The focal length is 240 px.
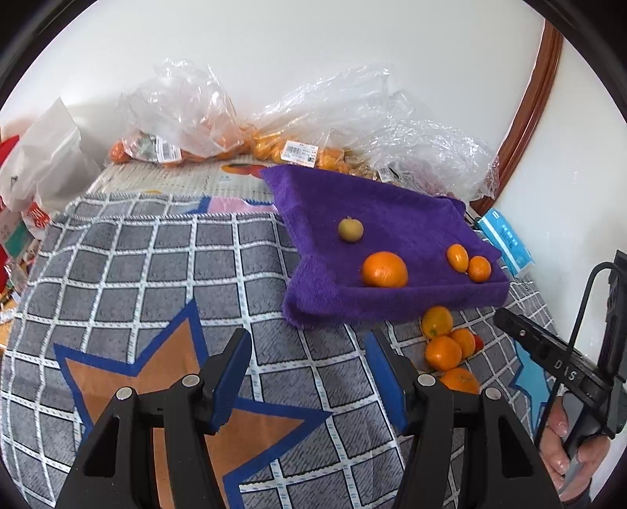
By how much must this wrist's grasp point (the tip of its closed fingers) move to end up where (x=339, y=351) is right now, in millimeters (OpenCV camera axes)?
(24, 26, 48)

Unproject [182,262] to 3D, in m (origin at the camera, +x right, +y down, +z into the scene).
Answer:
(-0.109, -0.008, 0.188)

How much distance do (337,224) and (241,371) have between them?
0.726 feet

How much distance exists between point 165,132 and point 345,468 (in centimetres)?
35.3

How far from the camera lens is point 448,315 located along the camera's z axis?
20.1 cm

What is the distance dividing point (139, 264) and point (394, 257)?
8.95 inches

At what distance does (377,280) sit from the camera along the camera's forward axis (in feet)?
0.66

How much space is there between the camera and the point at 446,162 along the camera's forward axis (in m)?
0.36

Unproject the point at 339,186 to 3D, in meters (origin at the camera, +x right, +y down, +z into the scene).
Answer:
(0.042, -0.120, 0.319)

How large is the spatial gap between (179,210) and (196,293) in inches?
4.53

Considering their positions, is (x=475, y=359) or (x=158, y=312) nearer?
(x=158, y=312)

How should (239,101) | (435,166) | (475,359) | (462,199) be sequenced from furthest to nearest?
(462,199) > (435,166) > (239,101) > (475,359)

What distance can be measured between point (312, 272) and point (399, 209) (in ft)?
0.89

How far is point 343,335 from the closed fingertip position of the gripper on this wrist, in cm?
6.6

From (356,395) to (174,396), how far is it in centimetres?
13.0

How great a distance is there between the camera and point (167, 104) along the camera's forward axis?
18.1 cm

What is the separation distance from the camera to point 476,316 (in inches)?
10.15

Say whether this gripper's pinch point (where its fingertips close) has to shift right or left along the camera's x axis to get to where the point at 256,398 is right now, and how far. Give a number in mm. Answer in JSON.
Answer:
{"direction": "left", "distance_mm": 33}

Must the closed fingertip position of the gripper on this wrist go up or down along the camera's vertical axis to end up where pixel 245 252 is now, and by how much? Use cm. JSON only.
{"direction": "up", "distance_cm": 5.2}

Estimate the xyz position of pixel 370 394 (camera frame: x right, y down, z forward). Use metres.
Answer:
(0.045, 0.089, 0.155)

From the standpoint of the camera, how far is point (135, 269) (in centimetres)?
16.8

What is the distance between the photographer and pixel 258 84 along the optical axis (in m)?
0.33

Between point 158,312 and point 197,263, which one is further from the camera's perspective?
point 197,263

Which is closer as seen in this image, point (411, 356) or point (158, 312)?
point (158, 312)

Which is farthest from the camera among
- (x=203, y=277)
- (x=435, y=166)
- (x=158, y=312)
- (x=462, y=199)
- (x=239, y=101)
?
(x=462, y=199)

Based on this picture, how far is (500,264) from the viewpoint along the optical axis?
36.5 centimetres

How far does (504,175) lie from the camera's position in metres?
0.53
